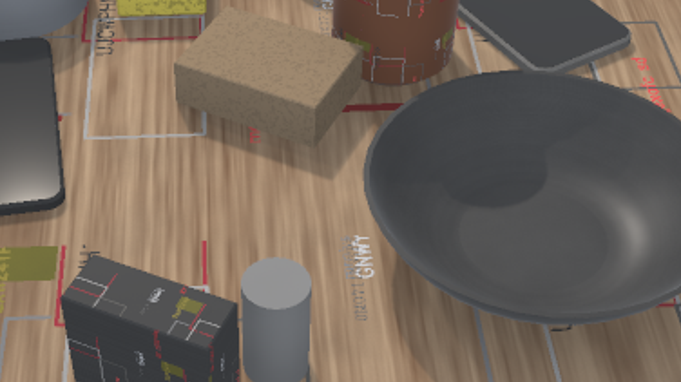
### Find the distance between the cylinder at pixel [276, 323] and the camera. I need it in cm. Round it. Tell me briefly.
Around 55 cm.

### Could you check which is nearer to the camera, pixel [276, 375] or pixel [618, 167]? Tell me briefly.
Pixel [276, 375] is nearer.

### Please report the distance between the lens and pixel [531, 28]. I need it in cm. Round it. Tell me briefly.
Somewhere near 79 cm.

